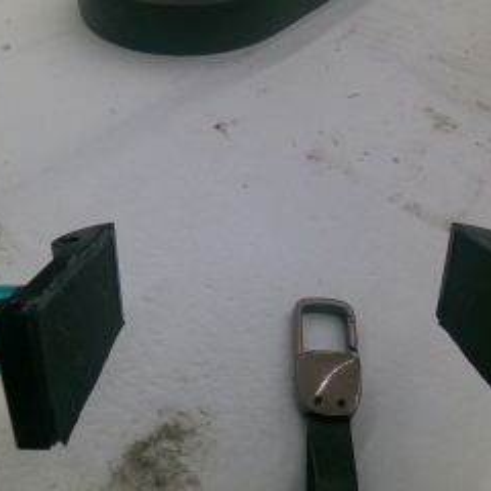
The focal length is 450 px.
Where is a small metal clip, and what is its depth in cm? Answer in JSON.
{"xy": [326, 369], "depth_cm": 14.1}
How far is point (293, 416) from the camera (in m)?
0.140
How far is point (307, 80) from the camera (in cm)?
25.8
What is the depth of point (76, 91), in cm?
24.6
